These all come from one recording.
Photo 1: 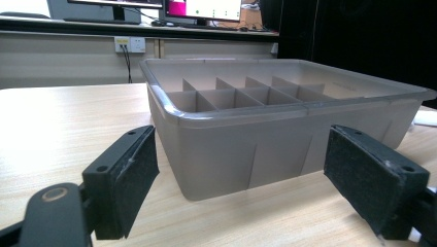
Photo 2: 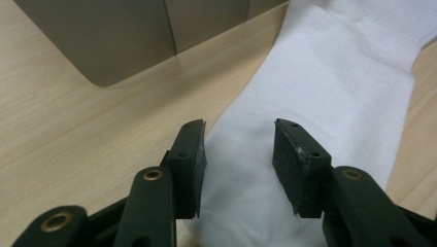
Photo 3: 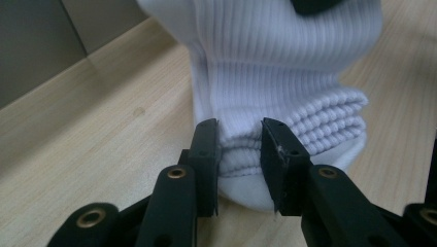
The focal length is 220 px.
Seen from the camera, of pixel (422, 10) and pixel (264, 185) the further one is pixel (422, 10).
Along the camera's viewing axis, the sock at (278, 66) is 0.09m out.
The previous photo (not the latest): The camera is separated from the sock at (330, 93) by 0.13m.
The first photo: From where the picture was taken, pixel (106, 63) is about 1.26m away.
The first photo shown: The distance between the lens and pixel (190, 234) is 0.16m.
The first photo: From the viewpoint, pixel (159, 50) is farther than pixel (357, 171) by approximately 1.26m.
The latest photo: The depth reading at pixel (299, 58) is 0.09m.
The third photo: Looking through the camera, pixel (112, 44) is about 0.14m away.
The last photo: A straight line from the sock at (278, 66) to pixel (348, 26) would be 0.03m long.
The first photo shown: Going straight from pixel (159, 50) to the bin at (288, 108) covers 1.31m.
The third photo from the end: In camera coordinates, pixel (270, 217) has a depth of 0.17m.
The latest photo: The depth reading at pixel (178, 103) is 0.13m.
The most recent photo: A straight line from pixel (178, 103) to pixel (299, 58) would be 0.07m long.
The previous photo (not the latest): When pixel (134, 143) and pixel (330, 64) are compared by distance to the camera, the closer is pixel (134, 143).
